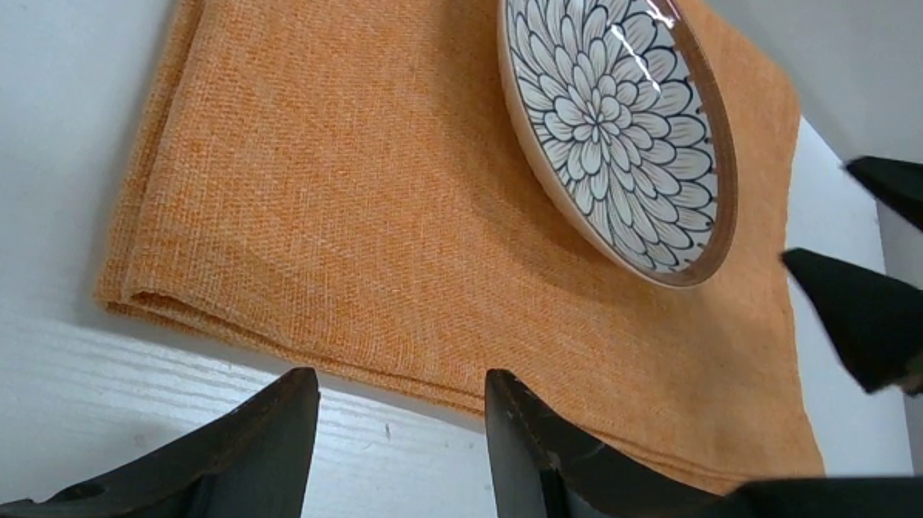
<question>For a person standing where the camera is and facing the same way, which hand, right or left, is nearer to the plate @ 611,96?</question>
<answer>Right.</answer>
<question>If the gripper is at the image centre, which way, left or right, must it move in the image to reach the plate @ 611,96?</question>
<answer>Right.</answer>
